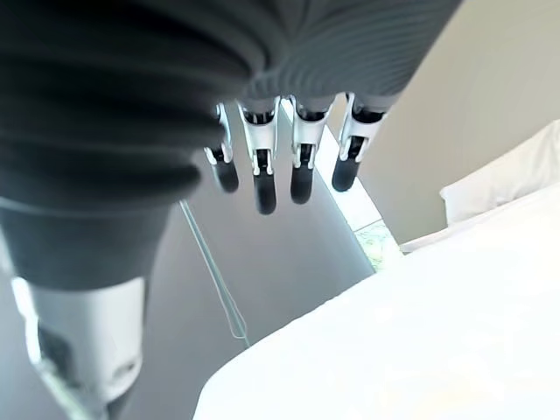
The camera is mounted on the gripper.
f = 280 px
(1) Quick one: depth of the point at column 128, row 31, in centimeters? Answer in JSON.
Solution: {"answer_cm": 4.4}
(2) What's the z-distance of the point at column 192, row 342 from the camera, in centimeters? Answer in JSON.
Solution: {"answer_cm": 76.5}
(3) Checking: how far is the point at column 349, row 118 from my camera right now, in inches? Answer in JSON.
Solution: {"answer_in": 5.2}
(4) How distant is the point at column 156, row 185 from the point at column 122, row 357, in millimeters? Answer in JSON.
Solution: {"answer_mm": 60}
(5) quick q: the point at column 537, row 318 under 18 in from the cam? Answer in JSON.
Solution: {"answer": true}
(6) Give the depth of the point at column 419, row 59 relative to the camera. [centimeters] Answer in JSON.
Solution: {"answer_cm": 7.9}
